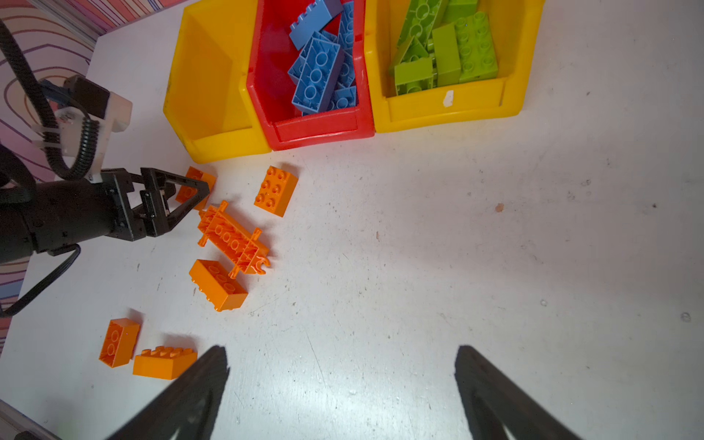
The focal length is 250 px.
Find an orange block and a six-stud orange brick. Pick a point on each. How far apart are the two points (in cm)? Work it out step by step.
Orange block: at (219, 283), depth: about 27.4 cm
Six-stud orange brick: at (276, 191), depth: about 28.0 cm
Offset across the image: about 11.5 cm
Depth offset = 28.0 - 27.4 = 0.6 cm
Total distance = sqrt(offset across the image^2 + depth offset^2) = sqrt(11.5^2 + 0.6^2) = 11.5 cm
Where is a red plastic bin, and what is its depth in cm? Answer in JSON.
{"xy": [320, 131], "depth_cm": 25.7}
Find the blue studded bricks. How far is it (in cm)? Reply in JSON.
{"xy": [320, 72], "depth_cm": 24.8}
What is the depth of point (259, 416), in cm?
25.5
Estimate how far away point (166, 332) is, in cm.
32.3
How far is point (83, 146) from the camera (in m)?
0.223
